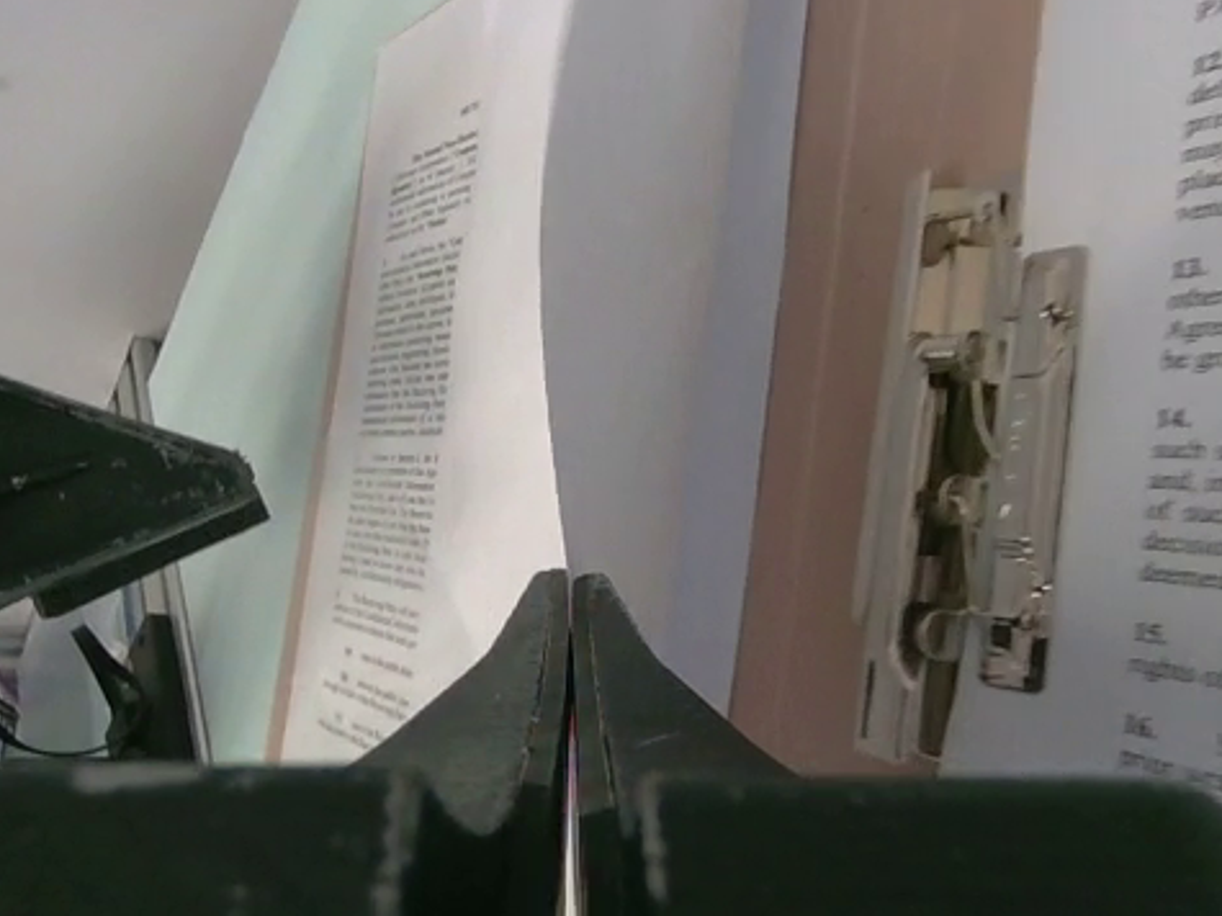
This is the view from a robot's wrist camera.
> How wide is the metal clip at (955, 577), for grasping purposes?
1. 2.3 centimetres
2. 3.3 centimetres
2
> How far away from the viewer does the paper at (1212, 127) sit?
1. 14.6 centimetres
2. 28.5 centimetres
1
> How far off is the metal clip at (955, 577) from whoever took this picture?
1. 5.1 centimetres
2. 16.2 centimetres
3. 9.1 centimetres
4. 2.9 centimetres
2
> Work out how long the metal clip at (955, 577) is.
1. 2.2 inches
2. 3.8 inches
2
